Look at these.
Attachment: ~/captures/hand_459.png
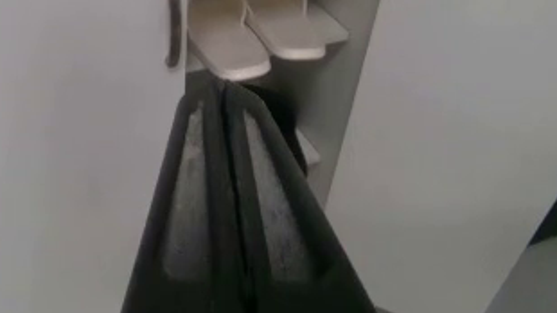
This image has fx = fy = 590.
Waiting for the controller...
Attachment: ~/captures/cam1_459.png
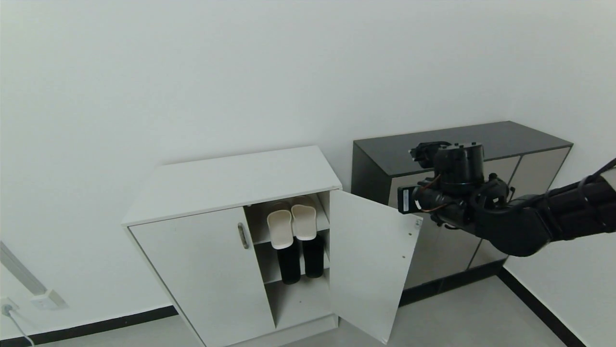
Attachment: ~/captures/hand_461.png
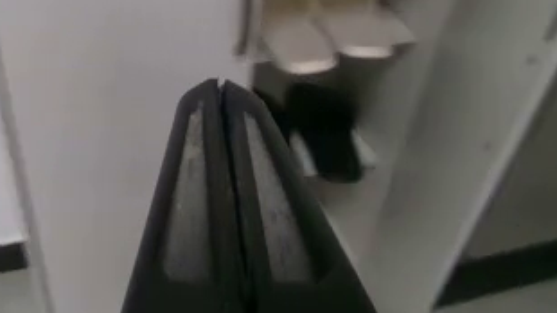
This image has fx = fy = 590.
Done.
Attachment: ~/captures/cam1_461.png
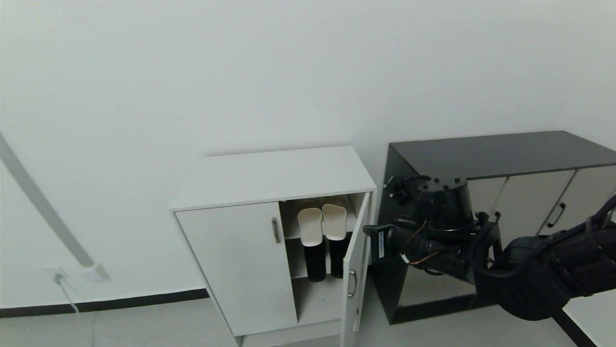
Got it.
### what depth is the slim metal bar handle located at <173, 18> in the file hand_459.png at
536 millimeters.

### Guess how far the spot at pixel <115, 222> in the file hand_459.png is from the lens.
694 millimeters.

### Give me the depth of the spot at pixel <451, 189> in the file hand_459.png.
836 millimeters.

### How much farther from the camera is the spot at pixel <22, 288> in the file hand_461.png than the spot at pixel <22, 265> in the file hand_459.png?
422 millimeters.

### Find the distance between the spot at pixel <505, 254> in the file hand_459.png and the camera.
876 millimeters.

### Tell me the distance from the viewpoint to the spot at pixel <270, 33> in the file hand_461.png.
724 millimeters.

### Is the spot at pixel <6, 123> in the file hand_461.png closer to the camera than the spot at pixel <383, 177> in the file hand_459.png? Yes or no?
Yes.

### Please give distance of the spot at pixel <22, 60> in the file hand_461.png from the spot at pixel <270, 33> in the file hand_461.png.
318 millimeters.

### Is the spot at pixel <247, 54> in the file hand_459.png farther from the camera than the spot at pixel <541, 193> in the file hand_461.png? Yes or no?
No.

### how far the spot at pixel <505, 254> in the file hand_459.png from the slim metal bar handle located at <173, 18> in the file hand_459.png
585 millimeters.

